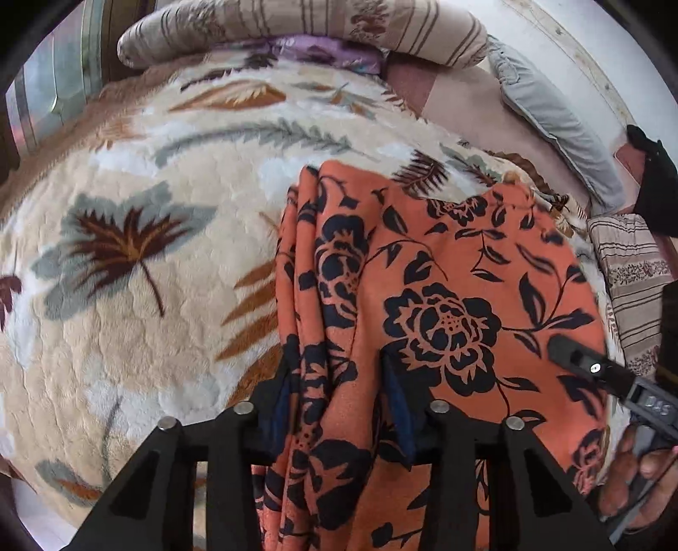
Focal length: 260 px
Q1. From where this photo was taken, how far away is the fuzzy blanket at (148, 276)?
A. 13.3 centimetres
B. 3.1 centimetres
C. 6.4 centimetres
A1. A

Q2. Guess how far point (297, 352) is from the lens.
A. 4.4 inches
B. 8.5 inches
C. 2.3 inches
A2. A

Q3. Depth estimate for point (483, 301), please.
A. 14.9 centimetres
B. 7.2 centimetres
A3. A

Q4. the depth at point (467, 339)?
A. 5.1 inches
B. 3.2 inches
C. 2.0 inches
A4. A

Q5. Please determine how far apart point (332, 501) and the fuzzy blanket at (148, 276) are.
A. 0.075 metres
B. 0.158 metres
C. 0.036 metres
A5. B

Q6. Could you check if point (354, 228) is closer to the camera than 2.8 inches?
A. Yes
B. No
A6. B

